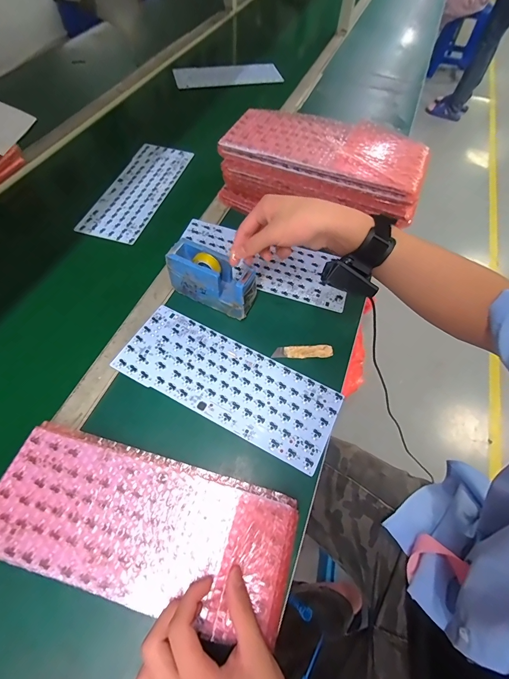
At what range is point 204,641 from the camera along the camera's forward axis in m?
0.283

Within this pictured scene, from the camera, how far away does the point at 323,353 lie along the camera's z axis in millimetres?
478

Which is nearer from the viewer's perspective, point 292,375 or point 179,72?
point 292,375

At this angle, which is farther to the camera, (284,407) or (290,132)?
(290,132)

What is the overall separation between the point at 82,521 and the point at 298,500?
237mm

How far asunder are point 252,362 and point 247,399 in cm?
5.7

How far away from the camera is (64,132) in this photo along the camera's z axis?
77.2 centimetres

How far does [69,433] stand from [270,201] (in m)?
0.372

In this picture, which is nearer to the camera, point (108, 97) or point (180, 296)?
point (180, 296)

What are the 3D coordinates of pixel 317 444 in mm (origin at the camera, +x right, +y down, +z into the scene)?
(81, 136, 411)

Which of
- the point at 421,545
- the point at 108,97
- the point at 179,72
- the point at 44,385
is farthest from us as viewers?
the point at 179,72

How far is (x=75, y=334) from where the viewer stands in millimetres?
644

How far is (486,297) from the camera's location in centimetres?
37.8

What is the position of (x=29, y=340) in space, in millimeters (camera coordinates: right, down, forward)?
(-421, 1, 596)

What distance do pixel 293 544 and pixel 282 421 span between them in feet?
0.458

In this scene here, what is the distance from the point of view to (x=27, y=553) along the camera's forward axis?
1.031ft

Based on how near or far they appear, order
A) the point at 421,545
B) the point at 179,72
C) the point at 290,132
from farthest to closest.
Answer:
the point at 179,72 > the point at 290,132 > the point at 421,545

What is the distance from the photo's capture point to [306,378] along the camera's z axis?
1.493 ft

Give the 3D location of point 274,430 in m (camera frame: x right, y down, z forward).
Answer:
(0.027, 0.119, 0.417)

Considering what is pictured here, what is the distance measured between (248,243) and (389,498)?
435 mm

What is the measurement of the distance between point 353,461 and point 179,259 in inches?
16.90

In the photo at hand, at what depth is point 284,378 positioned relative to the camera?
0.454 meters

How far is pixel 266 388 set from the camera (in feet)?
1.464
